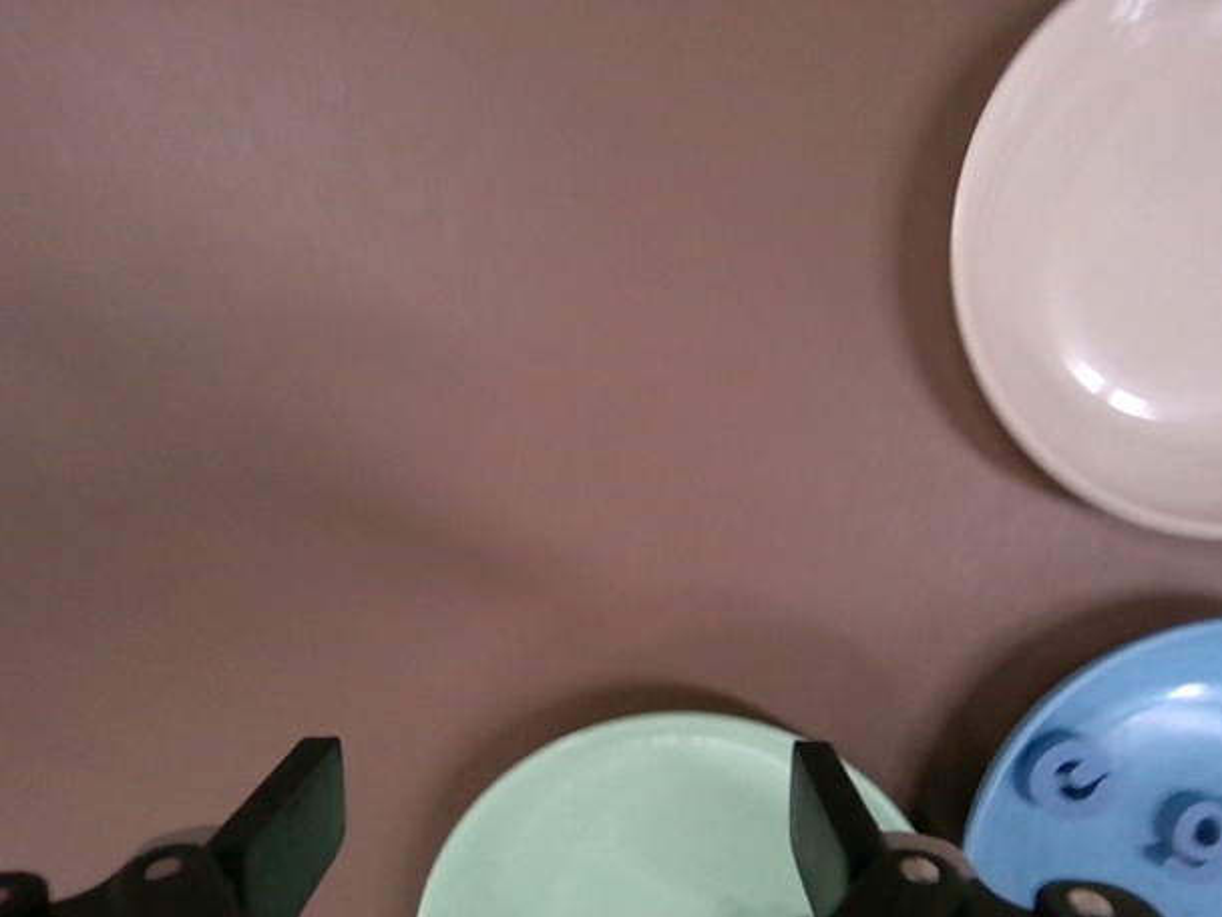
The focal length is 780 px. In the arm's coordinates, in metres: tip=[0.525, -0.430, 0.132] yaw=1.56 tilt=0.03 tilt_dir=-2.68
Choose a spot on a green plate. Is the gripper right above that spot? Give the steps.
Green plate: pixel (638, 833)
Going straight down, the gripper lands at: (593, 631)
Gap right in the image ~ 0.016 m
Gap up in the image ~ -0.080 m
Image right, in the arm's axes = (cos(yaw), sin(yaw)) = (cos(1.56), sin(1.56)) = (0.011, 1.000)
Image up, in the arm's axes = (-sin(yaw), cos(yaw)) = (-1.000, 0.011)
Move = gap right * image right + gap up * image up = 0.016 * (0.011, 1.000) + (-0.080) * (-1.000, 0.011) = (0.080, 0.015) m
Target = tip + move = (0.525, -0.430) + (0.080, 0.015) = (0.605, -0.415) m
Distance to move = sqrt(0.080**2 + 0.015**2) = 0.081 m
Lined up (within 0.02 m)? 0.081 >= 0.02, so no
